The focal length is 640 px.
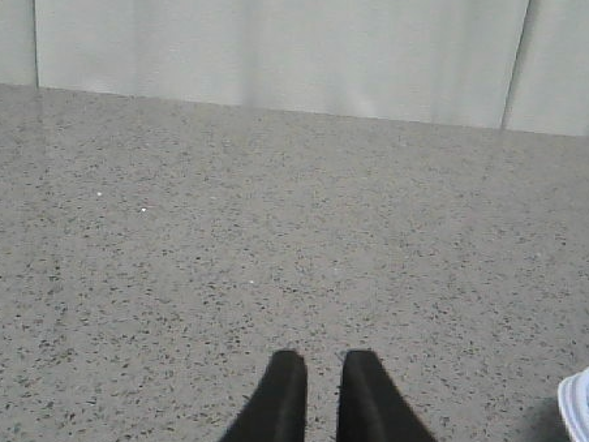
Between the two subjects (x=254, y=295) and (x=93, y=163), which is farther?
(x=93, y=163)

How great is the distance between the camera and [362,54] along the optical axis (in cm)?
58.4

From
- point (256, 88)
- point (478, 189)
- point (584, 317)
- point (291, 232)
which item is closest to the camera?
point (584, 317)

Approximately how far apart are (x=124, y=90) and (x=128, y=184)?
0.17m

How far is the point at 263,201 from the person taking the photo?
44.2 cm

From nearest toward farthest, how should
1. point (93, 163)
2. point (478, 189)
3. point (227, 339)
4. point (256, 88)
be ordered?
point (227, 339)
point (93, 163)
point (478, 189)
point (256, 88)

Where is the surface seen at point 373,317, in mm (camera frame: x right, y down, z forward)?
(42, 51, 341)

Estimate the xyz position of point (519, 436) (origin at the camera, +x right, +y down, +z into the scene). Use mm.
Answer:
(98, 94, 278)

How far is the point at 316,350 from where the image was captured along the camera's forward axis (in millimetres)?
314

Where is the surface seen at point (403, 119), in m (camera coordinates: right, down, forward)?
(0.105, -0.098, 0.615)

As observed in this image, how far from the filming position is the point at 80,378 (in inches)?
11.12

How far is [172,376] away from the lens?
28.9cm

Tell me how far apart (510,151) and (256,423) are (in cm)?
53.4

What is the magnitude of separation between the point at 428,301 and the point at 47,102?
369 millimetres

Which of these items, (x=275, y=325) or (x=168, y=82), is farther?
(x=168, y=82)

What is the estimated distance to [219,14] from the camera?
55.9 centimetres

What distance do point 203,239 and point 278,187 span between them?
0.09 m

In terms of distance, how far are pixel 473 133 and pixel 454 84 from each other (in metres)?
0.05

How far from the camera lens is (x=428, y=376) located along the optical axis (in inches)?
12.01

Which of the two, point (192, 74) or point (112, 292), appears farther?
point (192, 74)

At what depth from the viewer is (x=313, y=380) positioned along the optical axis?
0.30 m

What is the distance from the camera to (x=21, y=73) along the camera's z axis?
57.2 centimetres

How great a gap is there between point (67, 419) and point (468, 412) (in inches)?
6.69
